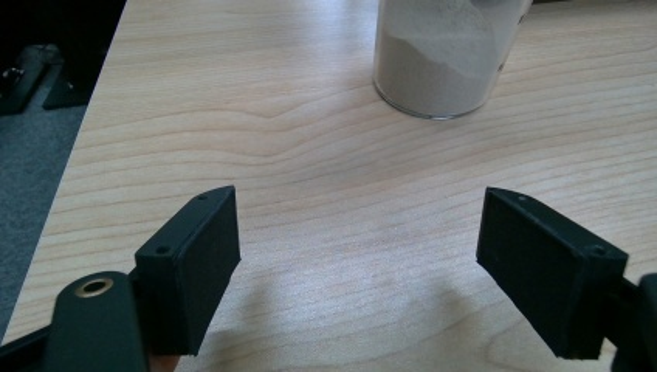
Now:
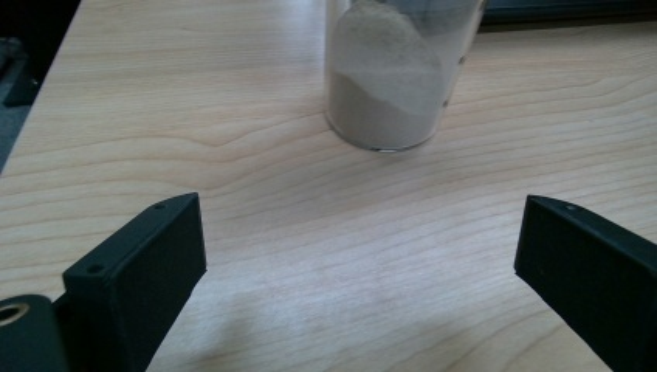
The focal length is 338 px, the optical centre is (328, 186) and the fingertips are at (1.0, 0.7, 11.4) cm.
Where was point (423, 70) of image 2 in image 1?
[476, 36]
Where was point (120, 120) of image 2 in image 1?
[176, 96]
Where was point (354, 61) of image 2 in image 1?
[407, 27]
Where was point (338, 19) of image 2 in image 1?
out of view
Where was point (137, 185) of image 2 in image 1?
[198, 154]
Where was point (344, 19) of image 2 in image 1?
out of view
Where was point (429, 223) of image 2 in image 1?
[485, 186]
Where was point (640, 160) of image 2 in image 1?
out of view
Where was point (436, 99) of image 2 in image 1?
[489, 65]
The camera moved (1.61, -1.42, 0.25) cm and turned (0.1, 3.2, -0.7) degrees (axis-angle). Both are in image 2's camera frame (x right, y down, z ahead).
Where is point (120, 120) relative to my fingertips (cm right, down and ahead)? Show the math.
Same point in image 1: (176, 96)
Lens distortion: small
Corrected for the turn = (176, 96) rotated by (-0.1, -3.2, 0.7) degrees = (154, 92)
Shift in x = 154 − 120 = 34 px
Pixels from centre = 154 − 328 = -174 px
Depth = (focal length × move right − pixels from centre × move ahead) / shift = (338 × 1.61 − (-174) × 0.25) / 34 = (544.18 − (-43.5)) / 34 = 587.68 / 34 = 17.3 cm
Right of the camera ≈ -10.8 cm
Down from the camera ≈ -3.4 cm
From the fingertips = (right, down, depth) − fingertips = (-10.8, -3.4, 17.3) − (1.0, 0.7, 11.4) = (-11.8, -4.1, 5.9) cm
Between the fingers? no
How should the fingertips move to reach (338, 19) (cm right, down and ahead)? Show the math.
Same point in image 1: out of view, so can't triangulate
Depth ≈ 12.5 cm
Right of the camera = (x − centre x) × depth / focal length = (338 − 328) × 12.5 / 338 = 0.4 cm
Down from the camera = (y − centre y) × depth / focal length = (19 − 186) × 12.5 / 338 = -6.2 cm
From the fingertips = (right, down, depth) − fingertips = (0.4, -6.2, 12.5) − (1.0, 0.7, 11.4) = (-0.6, -6.9, 1.1) cm
Between the fingers? no
